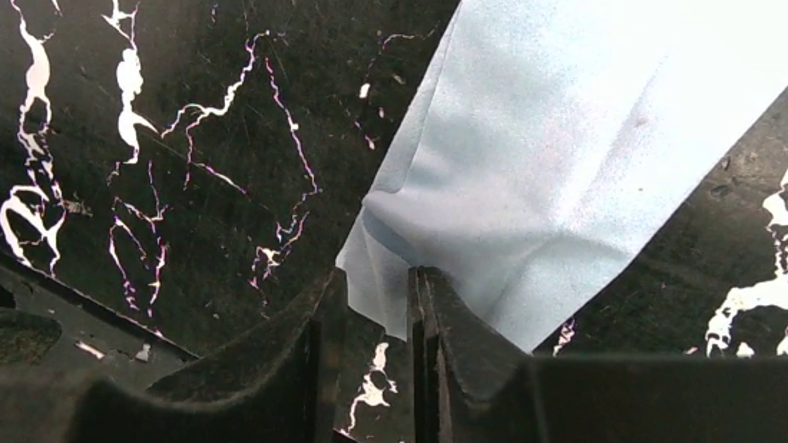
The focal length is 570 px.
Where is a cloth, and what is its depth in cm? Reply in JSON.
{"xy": [645, 3], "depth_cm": 11.0}
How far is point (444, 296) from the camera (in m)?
0.117
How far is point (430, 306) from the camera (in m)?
0.111
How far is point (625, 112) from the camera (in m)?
0.120
